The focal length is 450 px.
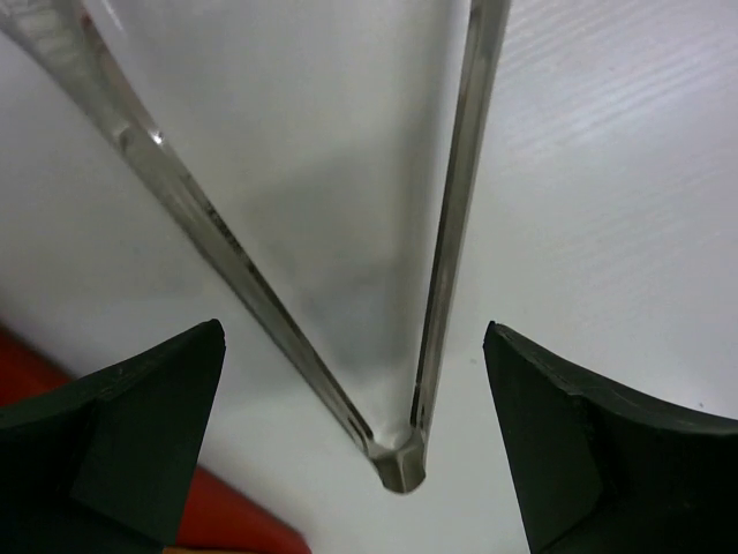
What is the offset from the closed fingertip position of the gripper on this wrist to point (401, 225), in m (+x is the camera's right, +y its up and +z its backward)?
(0.017, 0.036, -0.007)

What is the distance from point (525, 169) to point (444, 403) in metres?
0.116

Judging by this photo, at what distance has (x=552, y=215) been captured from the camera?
160 millimetres

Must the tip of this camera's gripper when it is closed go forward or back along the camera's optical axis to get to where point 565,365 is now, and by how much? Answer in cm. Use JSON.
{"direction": "back", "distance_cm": 4.5}

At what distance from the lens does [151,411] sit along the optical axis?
0.336ft

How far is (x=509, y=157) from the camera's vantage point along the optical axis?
146mm

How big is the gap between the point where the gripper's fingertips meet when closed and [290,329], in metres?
0.039

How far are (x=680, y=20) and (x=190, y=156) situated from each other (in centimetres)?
14.7

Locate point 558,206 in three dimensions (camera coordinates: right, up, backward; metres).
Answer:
(0.065, 0.025, -0.158)

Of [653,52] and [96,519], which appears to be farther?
[653,52]

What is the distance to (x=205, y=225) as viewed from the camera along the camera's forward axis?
0.491ft

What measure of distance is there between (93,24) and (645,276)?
20.3cm

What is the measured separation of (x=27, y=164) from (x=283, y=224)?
0.251 feet

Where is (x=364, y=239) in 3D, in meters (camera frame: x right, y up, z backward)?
(-0.003, 0.013, -0.158)

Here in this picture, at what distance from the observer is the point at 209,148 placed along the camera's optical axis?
0.443ft

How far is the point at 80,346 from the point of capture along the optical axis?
174mm

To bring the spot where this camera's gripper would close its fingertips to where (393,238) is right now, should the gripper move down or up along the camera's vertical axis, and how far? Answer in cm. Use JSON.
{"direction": "up", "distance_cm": 3.2}

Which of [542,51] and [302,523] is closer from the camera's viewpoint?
[542,51]

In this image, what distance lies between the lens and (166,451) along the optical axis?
110mm

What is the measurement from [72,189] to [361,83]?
0.310ft

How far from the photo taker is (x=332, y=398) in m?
0.205

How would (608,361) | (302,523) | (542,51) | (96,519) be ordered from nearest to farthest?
(96,519) → (542,51) → (608,361) → (302,523)

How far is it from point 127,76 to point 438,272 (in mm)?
116

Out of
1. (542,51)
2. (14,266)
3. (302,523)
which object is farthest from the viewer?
(302,523)

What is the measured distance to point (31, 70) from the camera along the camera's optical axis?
0.119 meters

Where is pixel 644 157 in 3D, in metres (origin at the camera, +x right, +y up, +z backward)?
(0.091, 0.040, -0.150)

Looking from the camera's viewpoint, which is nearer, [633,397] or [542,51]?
[633,397]
